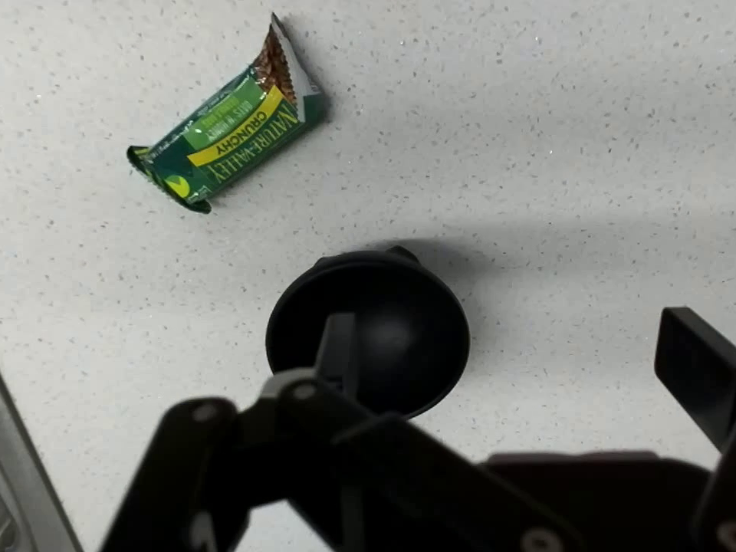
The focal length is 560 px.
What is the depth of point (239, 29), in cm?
30.6
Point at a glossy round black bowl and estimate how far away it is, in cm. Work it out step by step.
Pixel: (375, 284)
Edges: (287, 289), (466, 361)
Size in pixels = √((466 - 287)² + (361 - 289)²) = 193 px
True size ≈ 11.8 cm
Distance from the camera = focal length × true size / size in pixels = 560 × 11.8 / 193 = 34.2 cm
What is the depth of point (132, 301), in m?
0.38
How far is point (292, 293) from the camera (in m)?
0.32
